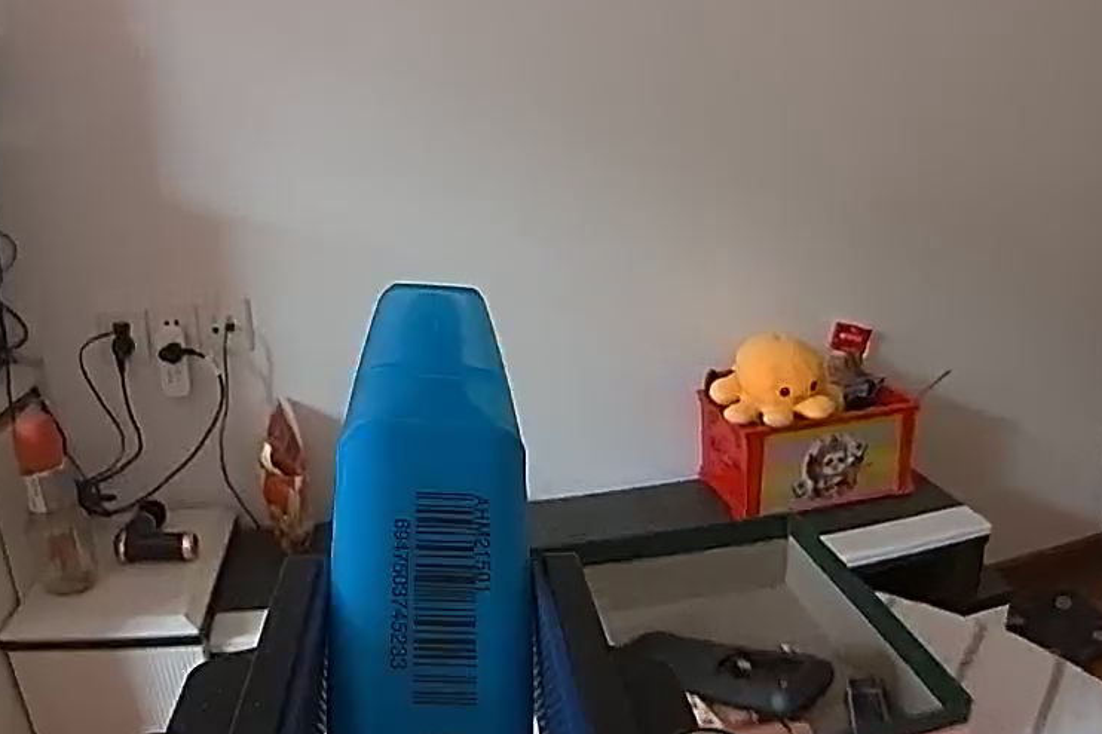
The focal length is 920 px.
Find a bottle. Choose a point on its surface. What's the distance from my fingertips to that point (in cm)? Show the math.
Where the fingertips would meet: pixel (419, 585), depth ≈ 13.1 cm
Bottle: pixel (429, 586), depth ≈ 10.7 cm
Forward = object depth - fingertip depth = 10.7 - 13.1 = -2.4 cm
Right of the fingertips ≈ 0.1 cm
Down from the fingertips ≈ -0.6 cm
Straight-line distance = sqrt(forward^2 + right^2 + down^2) = sqrt((-2.4)^2 + 0.1^2 + (-0.6)^2) = 2.5 cm
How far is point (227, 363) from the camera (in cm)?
145.2
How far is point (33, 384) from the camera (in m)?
1.38
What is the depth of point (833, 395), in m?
1.36
